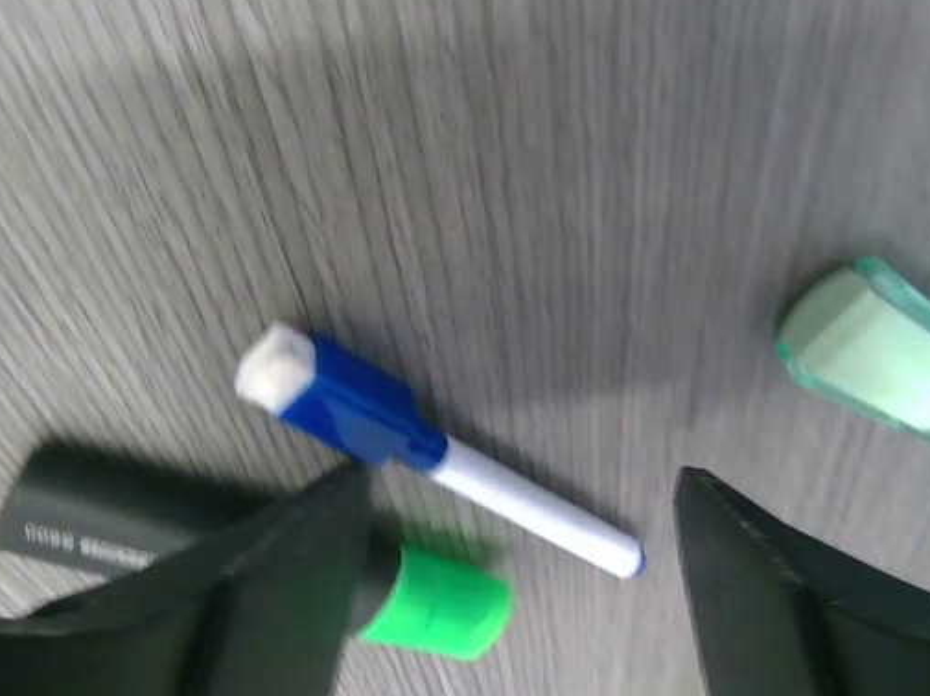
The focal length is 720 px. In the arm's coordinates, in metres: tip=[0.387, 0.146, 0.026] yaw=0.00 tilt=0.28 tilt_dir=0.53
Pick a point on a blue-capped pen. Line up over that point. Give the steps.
Blue-capped pen: pixel (297, 374)
Where the gripper would land: (514, 463)
Error right in the image: about -0.037 m
Error up in the image: about 0.036 m
Image right, in the arm's axes = (cos(yaw), sin(yaw)) = (cos(0.00), sin(0.00)) = (1.000, 0.000)
Image up, in the arm's axes = (-sin(yaw), cos(yaw)) = (0.000, 1.000)
Move = error right * image right + error up * image up = -0.037 * (1.000, 0.000) + 0.036 * (0.000, 1.000) = (-0.037, 0.036) m
Goal = tip + move = (0.387, 0.146) + (-0.037, 0.036) = (0.350, 0.182) m
Distance to move = sqrt((-0.037)^2 + 0.036^2) = 0.052 m
Lined up to begin with (within 0.02 m)? 0.052 >= 0.02, so no
